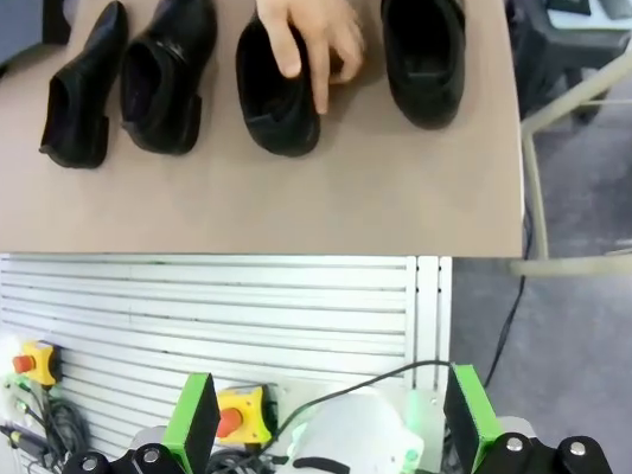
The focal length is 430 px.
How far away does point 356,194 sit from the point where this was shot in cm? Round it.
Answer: 46 cm.
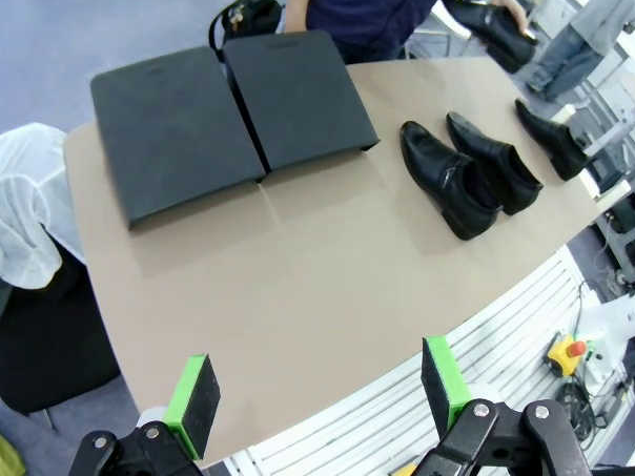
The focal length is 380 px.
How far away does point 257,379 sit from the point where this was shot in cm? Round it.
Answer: 50 cm.
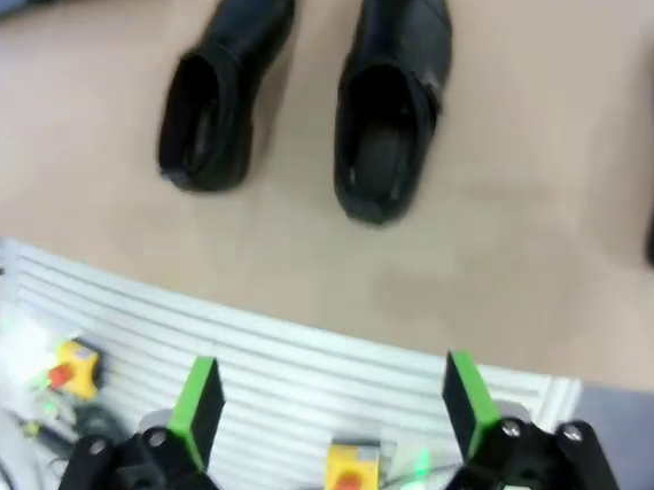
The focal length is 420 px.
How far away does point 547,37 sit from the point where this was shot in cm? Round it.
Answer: 33 cm.
